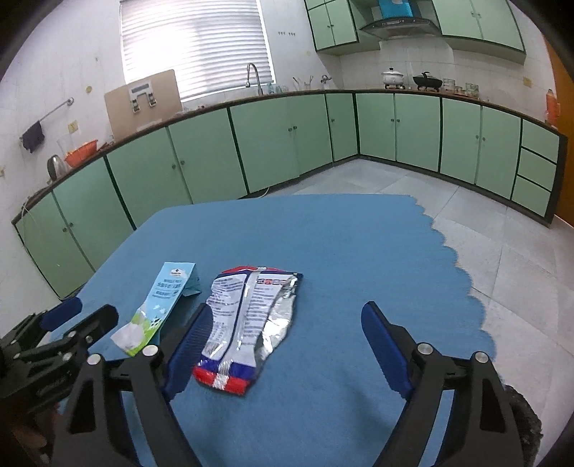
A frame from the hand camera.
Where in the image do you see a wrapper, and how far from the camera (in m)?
[251, 315], 0.18 m
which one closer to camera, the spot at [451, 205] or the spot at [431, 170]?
the spot at [451, 205]
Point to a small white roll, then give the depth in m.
I'd need a view that shows the small white roll, and this one doesn't.
